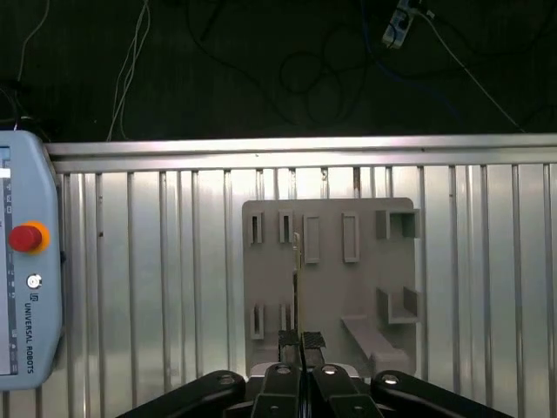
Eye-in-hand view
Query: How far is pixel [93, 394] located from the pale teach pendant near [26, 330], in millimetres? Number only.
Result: 113
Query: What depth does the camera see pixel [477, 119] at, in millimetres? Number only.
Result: 1254
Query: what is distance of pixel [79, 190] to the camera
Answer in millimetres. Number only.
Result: 423
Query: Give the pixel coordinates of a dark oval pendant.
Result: dark oval pendant not visible
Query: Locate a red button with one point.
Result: [26, 237]
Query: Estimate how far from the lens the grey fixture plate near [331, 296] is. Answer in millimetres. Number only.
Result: 416
